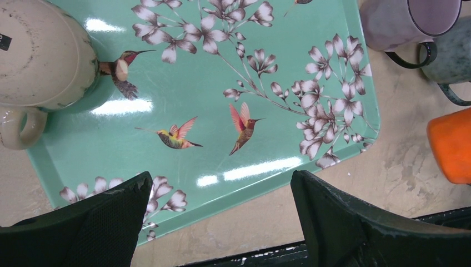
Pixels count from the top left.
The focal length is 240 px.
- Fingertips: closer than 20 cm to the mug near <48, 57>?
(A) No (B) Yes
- (B) Yes
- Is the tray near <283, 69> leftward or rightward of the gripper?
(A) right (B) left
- (A) right
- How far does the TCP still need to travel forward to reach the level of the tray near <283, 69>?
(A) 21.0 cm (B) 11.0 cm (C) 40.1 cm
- (A) 21.0 cm
